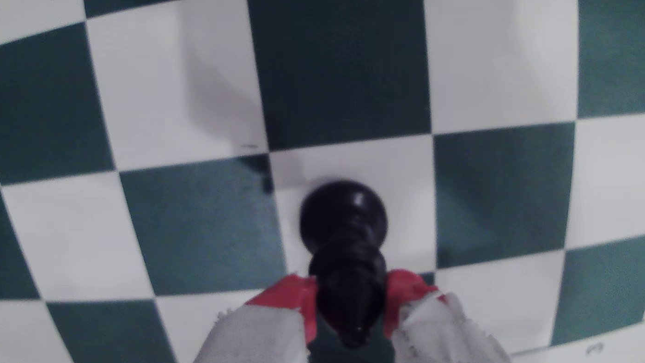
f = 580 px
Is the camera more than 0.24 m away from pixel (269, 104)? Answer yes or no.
No.
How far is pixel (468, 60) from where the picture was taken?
About 0.122 m.
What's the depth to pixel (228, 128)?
About 0.127 m.
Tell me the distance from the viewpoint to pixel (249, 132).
About 0.128 m.
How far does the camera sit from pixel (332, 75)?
About 0.122 m.
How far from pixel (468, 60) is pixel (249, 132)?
About 0.052 m.
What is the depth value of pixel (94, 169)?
About 0.130 m.
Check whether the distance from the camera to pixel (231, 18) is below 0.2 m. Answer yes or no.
Yes.
